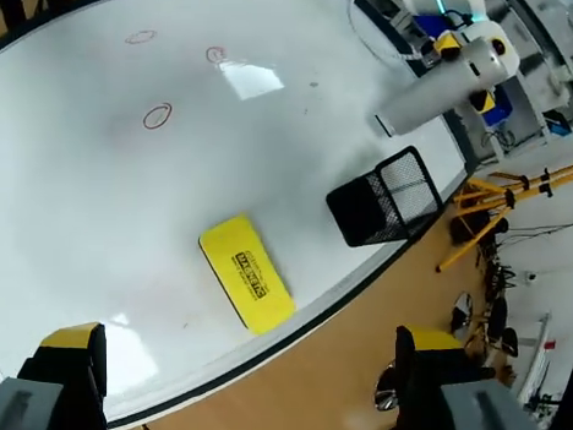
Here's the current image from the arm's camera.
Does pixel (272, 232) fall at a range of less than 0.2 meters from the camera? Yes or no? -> No.
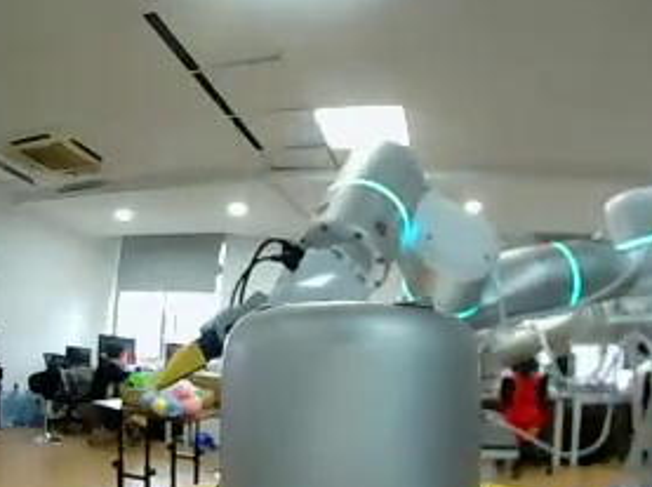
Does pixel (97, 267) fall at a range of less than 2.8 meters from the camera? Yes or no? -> No.
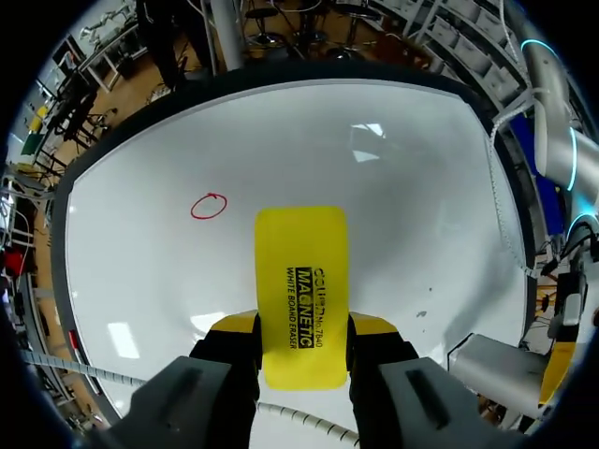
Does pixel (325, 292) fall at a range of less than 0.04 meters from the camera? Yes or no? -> No.
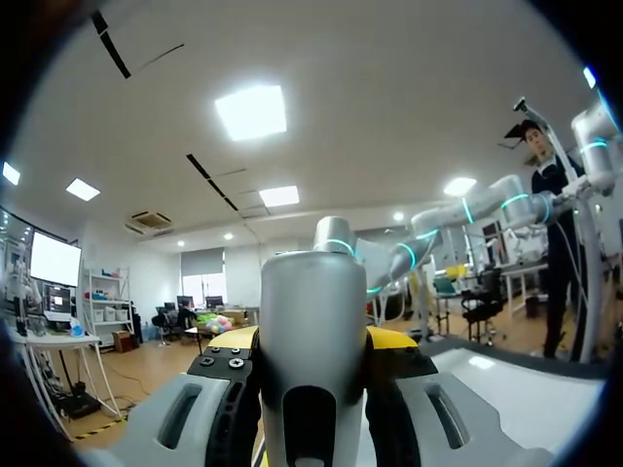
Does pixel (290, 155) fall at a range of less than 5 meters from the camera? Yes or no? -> Yes.
